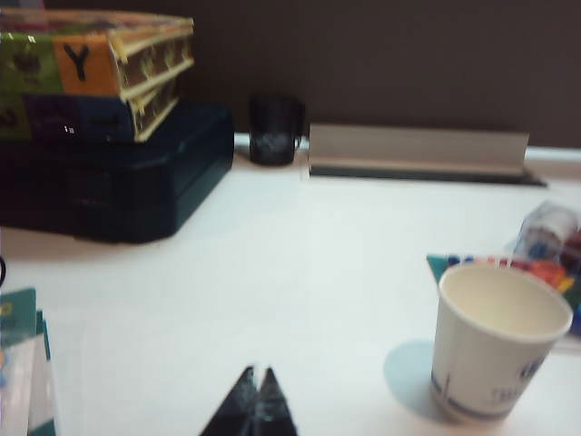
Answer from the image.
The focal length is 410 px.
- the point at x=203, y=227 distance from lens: 19.0 inches
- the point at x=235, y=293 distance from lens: 14.9 inches
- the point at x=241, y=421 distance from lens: 3.1 inches
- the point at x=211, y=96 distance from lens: 27.2 inches
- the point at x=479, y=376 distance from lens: 9.7 inches
